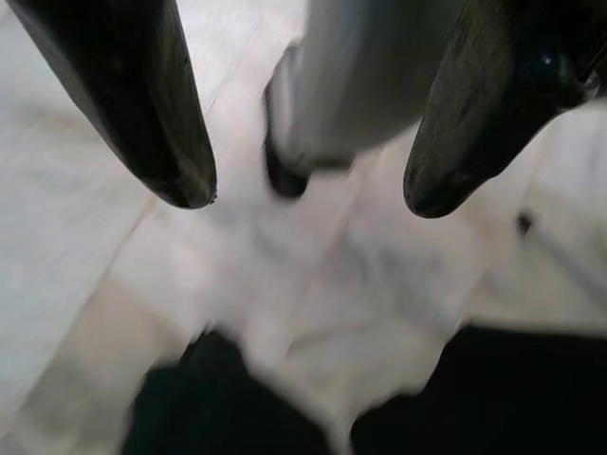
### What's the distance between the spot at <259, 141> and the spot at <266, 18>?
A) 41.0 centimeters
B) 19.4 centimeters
B)

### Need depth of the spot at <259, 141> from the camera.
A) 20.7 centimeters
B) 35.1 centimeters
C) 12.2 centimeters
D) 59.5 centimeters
D)

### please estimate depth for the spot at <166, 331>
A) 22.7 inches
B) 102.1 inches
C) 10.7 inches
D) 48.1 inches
A)

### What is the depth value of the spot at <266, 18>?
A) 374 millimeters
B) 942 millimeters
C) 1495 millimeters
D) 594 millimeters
D)

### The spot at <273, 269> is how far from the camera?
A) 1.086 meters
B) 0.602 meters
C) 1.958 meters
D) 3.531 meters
B)

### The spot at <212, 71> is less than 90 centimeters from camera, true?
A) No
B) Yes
B)

